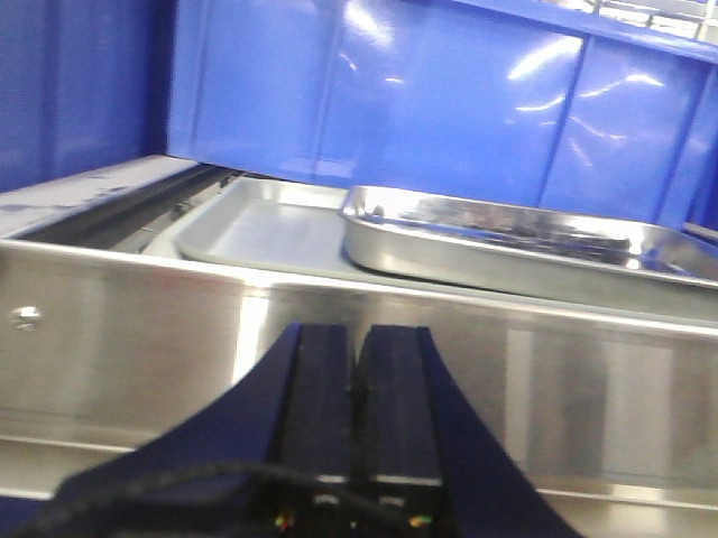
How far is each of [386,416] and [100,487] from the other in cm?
4.2

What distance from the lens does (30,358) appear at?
19.0cm

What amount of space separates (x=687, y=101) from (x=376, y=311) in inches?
17.24

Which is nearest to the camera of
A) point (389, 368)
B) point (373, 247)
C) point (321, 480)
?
point (321, 480)

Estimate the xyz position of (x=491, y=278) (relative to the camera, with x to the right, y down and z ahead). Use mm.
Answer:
(67, 16, 255)

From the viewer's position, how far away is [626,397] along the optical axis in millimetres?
209

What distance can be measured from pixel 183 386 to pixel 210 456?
5.21 inches

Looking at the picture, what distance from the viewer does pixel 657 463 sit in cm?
21.6

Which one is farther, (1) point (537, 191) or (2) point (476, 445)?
(1) point (537, 191)

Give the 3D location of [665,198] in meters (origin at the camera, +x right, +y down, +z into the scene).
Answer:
(0.295, -0.041, 0.515)

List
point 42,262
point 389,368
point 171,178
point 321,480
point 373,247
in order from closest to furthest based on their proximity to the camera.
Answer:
1. point 321,480
2. point 389,368
3. point 42,262
4. point 373,247
5. point 171,178

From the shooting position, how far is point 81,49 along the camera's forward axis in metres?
0.341

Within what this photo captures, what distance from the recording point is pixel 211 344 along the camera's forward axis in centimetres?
19.3

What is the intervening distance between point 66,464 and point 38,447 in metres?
0.012

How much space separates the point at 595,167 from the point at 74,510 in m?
0.513

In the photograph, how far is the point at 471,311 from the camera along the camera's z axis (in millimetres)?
197

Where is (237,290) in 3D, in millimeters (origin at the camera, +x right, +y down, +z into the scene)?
(-37, 16, 191)

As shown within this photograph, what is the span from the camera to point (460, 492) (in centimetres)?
6.9

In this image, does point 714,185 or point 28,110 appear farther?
point 714,185

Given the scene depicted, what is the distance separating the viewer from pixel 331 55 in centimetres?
45.7

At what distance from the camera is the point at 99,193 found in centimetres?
29.9

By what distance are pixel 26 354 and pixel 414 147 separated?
35.0cm
